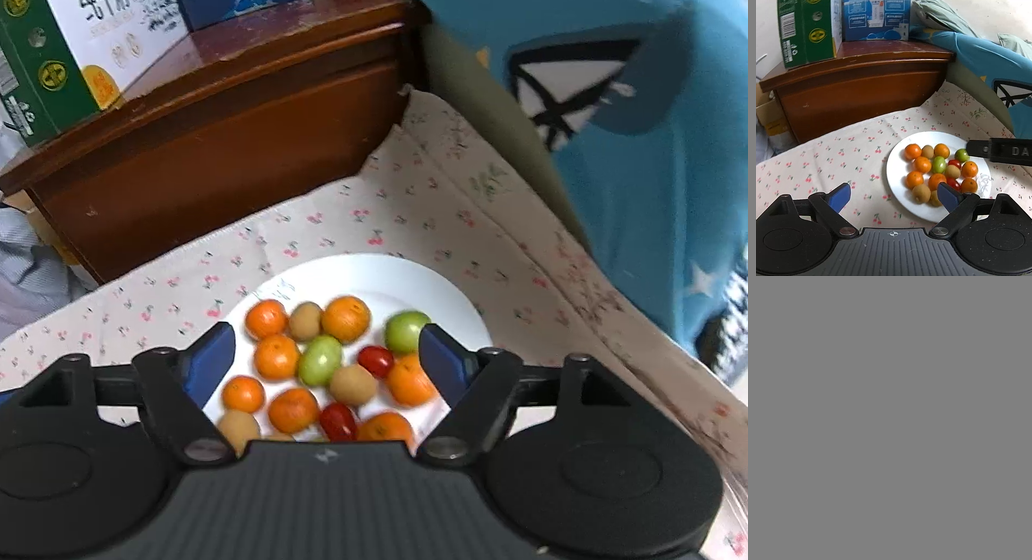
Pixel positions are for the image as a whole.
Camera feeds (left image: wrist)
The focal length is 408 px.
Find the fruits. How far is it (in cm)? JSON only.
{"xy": [320, 359], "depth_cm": 25.0}
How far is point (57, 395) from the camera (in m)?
0.072
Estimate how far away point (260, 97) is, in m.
0.362
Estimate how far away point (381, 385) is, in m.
0.245
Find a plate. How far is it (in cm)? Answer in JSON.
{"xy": [462, 304], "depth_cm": 26.1}
